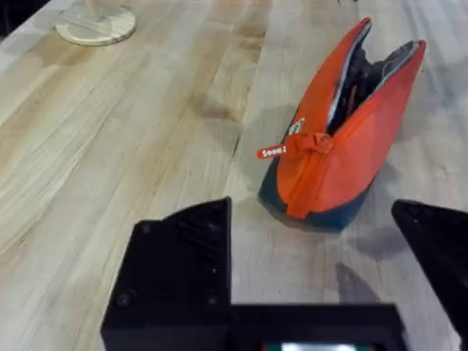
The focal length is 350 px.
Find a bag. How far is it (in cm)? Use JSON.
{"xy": [330, 154], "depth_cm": 24.9}
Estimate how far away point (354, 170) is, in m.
0.26
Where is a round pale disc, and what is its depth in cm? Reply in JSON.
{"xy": [83, 30], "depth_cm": 45.4}
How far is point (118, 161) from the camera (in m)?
0.33
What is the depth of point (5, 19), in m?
1.85
